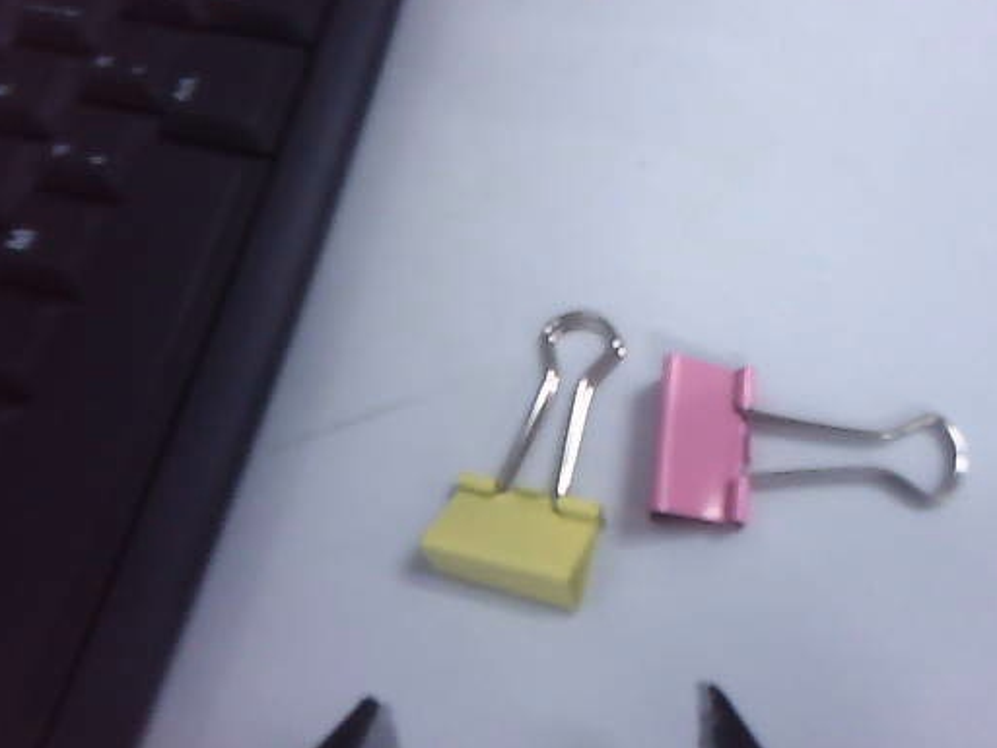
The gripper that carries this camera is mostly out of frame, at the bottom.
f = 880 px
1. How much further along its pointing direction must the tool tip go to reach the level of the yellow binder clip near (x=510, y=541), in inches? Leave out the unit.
1.6
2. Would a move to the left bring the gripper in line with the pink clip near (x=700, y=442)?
no
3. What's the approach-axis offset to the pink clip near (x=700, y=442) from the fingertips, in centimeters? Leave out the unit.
5.0
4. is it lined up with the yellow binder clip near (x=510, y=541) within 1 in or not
yes
